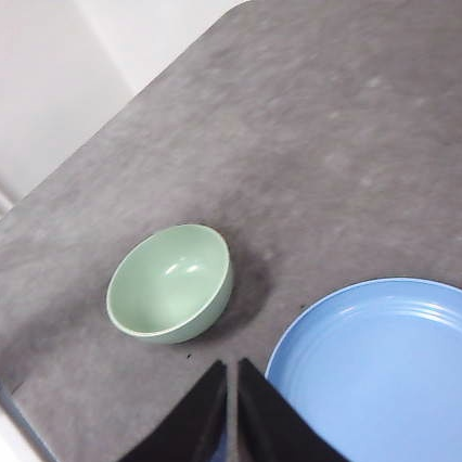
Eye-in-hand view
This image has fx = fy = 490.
### If you covered the half of the photo that doesn't show the plate near (410, 374), which half would stay visible, left or right?
right

### If air were blown at the plate near (410, 374) from the photo's middle outward, which way would the plate near (410, 374) be pushed, left or right?
right

